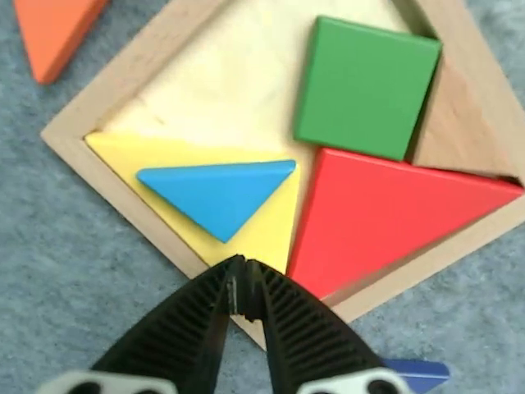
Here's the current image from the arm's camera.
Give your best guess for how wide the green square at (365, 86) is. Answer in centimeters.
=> 3.6
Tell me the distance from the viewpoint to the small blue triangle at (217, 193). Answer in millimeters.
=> 114
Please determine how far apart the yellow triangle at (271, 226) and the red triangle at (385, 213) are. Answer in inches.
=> 1.5
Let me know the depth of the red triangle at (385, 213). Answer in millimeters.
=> 121
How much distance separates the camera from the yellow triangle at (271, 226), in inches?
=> 4.9
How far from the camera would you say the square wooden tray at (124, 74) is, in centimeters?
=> 10.8
